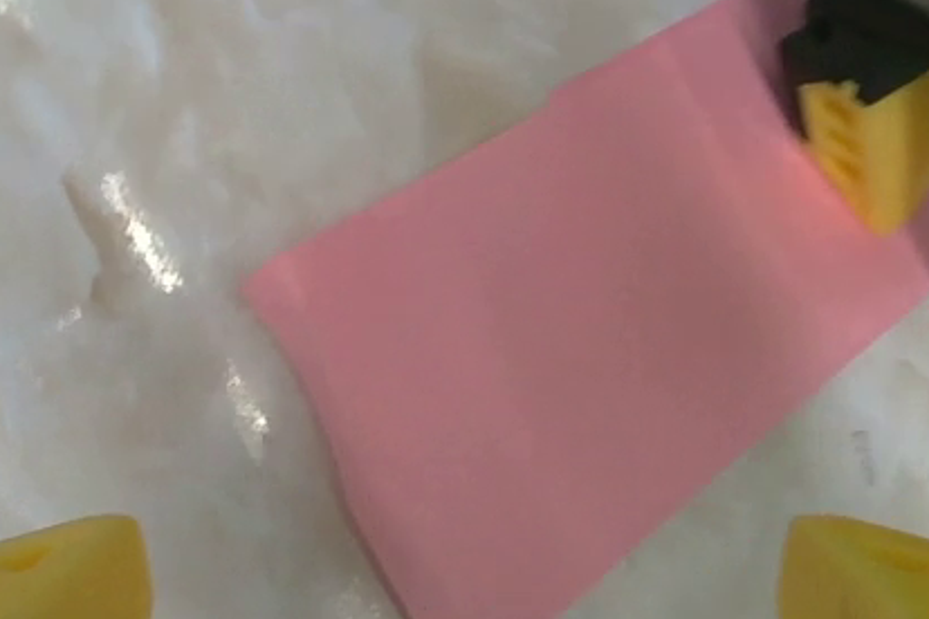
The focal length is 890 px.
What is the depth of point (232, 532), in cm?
17.0
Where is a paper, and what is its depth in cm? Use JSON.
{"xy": [537, 344], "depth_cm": 19.8}
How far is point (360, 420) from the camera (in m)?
0.18
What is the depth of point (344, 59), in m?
0.19
